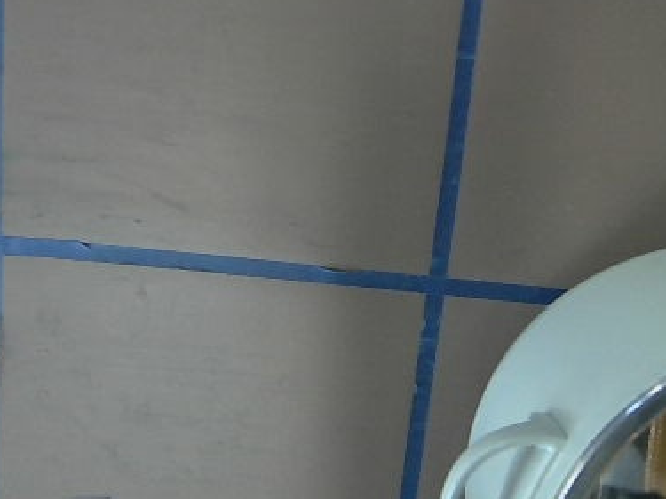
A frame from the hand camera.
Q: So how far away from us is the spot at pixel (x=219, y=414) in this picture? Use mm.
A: That's 460 mm.
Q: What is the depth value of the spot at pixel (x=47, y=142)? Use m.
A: It's 0.420 m away.
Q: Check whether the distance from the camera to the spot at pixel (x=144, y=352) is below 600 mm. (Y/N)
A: Y
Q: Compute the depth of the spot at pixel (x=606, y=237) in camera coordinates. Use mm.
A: Around 442 mm.
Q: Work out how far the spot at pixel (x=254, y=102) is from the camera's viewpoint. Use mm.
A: That's 419 mm.
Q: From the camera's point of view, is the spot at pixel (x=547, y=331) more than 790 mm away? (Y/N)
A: N
